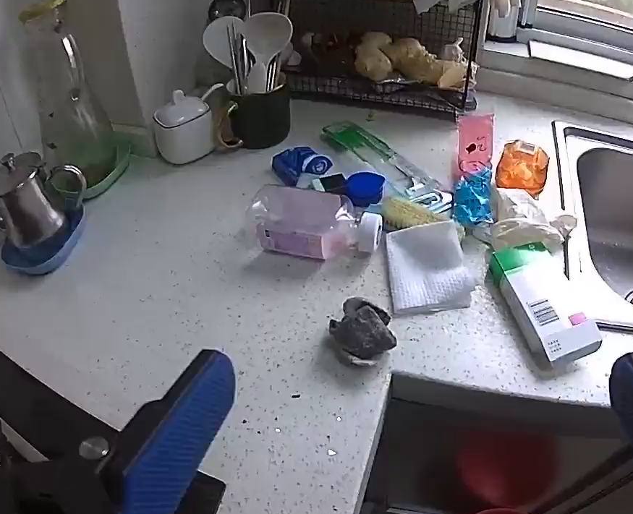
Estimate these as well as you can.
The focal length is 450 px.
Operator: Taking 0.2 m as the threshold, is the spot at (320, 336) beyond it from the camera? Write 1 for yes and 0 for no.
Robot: 1
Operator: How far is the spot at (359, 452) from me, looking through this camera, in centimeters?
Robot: approximately 30.3 cm
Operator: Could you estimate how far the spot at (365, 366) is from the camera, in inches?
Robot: approximately 13.8 in
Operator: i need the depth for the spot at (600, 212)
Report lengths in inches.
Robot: approximately 24.5 in
